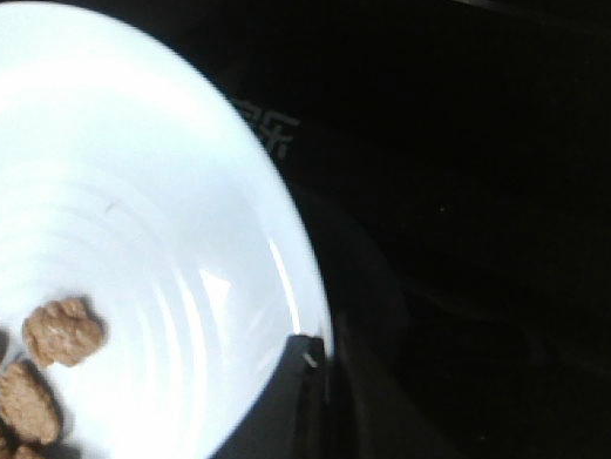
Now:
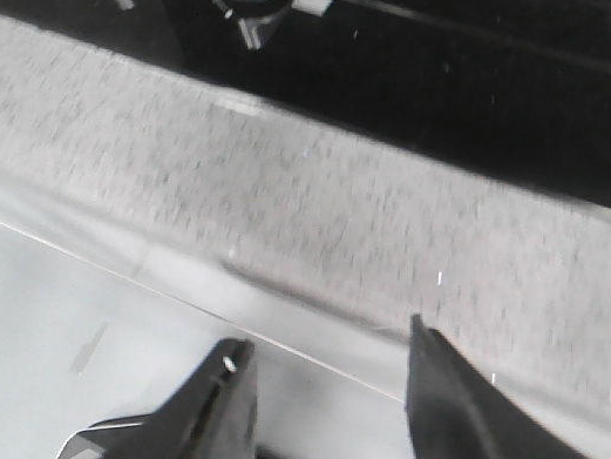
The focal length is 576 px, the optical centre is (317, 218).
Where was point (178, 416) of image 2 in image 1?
on the gripper
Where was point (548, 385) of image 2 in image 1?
out of view
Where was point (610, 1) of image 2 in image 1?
out of view
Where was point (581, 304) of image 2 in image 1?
out of view
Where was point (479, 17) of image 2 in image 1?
out of view
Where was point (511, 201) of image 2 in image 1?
out of view
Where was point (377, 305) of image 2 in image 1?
out of view
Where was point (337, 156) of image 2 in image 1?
out of view
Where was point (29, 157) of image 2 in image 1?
out of view
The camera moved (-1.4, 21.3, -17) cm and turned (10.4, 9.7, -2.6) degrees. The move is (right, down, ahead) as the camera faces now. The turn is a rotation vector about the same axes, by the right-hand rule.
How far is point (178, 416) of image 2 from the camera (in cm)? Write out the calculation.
In image 1: it moves with the camera, so can't triangulate
Depth by eye: about 8.3 cm
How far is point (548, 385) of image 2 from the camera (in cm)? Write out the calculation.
In image 1: out of view, so can't triangulate
Depth by eye: about 24.6 cm
